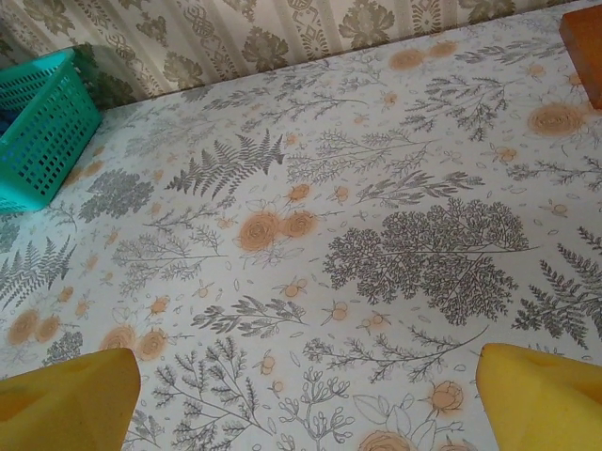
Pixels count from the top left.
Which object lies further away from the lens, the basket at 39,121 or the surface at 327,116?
basket at 39,121
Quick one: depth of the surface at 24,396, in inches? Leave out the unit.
2.8
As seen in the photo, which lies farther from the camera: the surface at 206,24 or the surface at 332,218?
surface at 206,24
